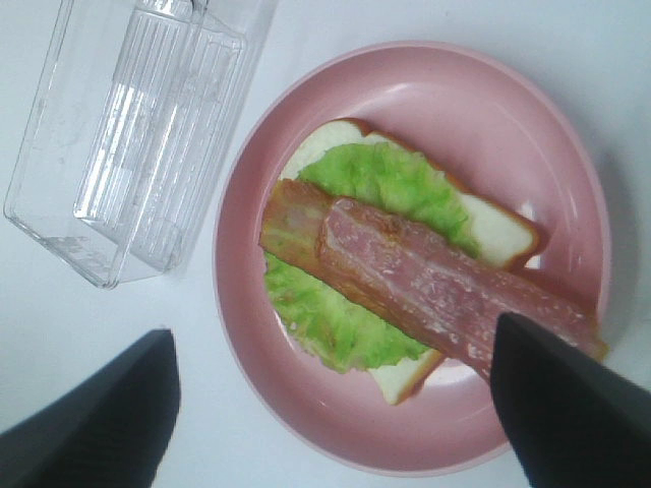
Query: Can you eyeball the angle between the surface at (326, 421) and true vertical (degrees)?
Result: ~36 deg.
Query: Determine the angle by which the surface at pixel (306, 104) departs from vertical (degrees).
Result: ~34 deg.
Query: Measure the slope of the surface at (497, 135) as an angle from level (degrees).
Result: ~13 deg.
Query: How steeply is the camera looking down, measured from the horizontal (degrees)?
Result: ~60 deg.
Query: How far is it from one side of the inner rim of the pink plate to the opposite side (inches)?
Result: ~7.8 inches.
